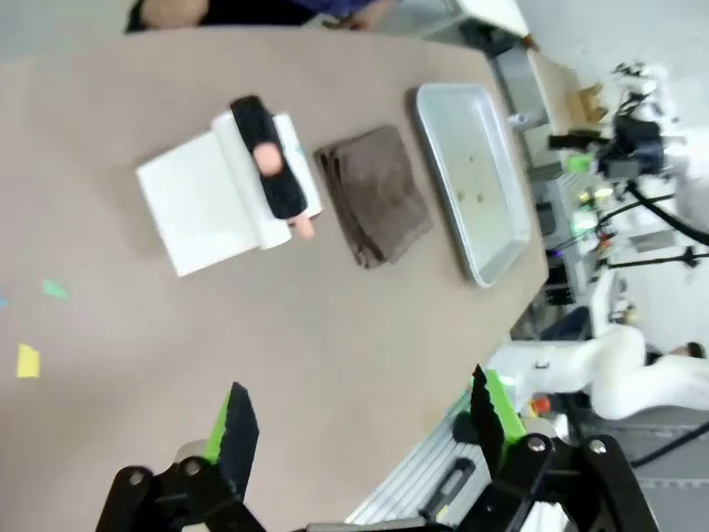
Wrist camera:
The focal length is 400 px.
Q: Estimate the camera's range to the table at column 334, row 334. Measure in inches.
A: 17.7 inches
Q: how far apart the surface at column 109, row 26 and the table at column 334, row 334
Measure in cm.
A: 41.1 centimetres
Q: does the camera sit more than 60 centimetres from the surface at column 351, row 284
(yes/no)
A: no
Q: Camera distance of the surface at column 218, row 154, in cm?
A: 29.1 centimetres
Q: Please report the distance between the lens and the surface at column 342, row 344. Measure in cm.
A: 45.9 centimetres
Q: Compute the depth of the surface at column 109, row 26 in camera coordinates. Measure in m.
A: 0.268 metres
